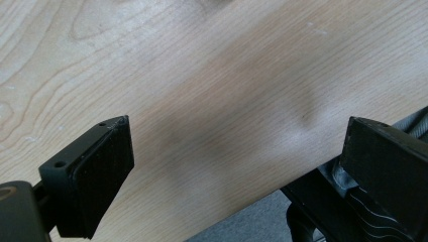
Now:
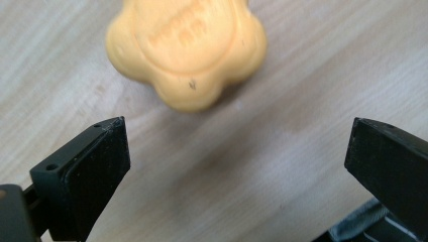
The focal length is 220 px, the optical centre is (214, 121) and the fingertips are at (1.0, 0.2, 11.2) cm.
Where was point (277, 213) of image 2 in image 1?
[297, 123]
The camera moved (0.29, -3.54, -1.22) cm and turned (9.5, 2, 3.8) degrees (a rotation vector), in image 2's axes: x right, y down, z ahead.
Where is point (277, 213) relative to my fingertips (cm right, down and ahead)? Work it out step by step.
Same point in image 1: (297, 123)
Lens distortion: small
Without the rotation = (297, 123) rotated by (-9.5, -2, -3.8) degrees = (291, 154)
Disparity in y = 154 - 213 = -59 px
Pixels from centre = 154 - 121 = 33 px
Depth = (focal length * move down - pixels from centre * move ahead) / disparity = (220 * (-3.54) - 33 * (-1.22)) / (-59) = (-778.8 - (-40.26)) / (-59) = -738.54 / (-59) = 12.5 cm
Right of the camera = (x - centre x) * depth / focal length = (277 - 214) * 12.5 / 220 = 3.6 cm
Down from the camera = (y - centre y) * depth / focal length = (213 - 121) * 12.5 / 220 = 5.2 cm
From the fingertips = (right, down, depth) - fingertips = (3.6, 5.2, 12.5) - (1.0, 0.2, 11.2) = (2.6, 5.0, 1.3) cm
Would closing now pinch that exact spot? no
